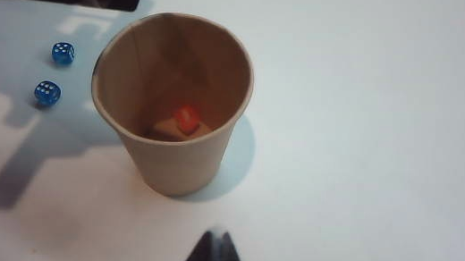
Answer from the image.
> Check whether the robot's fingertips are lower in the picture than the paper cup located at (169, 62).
yes
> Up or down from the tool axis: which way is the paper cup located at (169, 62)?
down
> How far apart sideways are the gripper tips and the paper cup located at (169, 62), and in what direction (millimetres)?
44 mm left
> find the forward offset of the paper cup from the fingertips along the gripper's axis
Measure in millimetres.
143 mm
